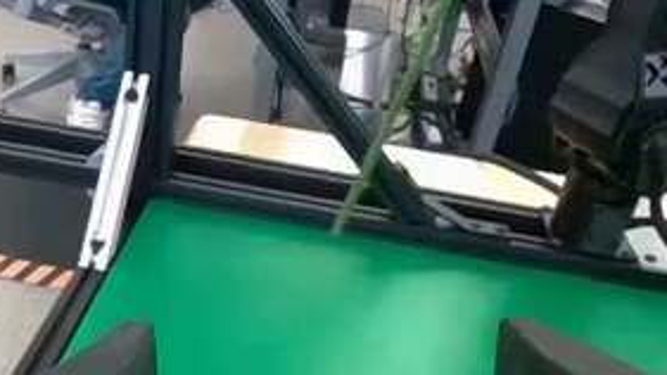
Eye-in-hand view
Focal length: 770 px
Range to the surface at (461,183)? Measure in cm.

72.4 cm

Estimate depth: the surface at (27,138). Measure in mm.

659 mm

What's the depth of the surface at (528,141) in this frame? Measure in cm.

229.1 cm

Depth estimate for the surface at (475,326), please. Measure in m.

0.551 m

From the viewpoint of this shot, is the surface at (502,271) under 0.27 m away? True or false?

False

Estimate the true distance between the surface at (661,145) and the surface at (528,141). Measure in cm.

174.0 cm

